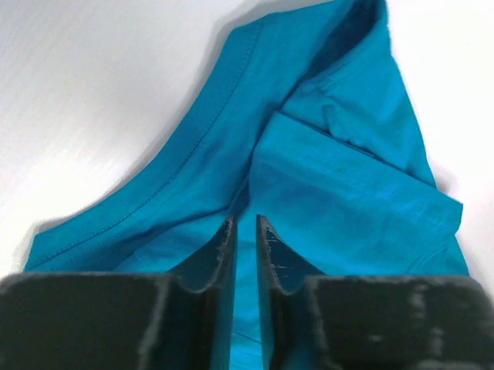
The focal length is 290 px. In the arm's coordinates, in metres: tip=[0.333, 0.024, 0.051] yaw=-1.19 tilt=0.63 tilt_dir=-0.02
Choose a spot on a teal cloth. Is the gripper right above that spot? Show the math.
Teal cloth: at (299, 132)
Spot straight below the gripper: (226, 198)
Gap right in the image ≈ 0.044 m
Gap up in the image ≈ 0.040 m
Image right, in the arm's axes = (cos(yaw), sin(yaw)) = (cos(-1.19), sin(-1.19)) = (0.372, -0.928)
Image up, in the arm's axes = (-sin(yaw), cos(yaw)) = (0.928, 0.372)
Move = gap right × image right + gap up × image up = 0.044 × (0.372, -0.928) + 0.040 × (0.928, 0.372) = (0.053, -0.026) m
Goal = tip + move = (0.333, 0.024) + (0.053, -0.026) = (0.386, -0.002) m
Distance to move = √(0.053² + (-0.026)²) = 0.059 m
Lined up (within 0.02 m)? 0.059 ≥ 0.02, so no
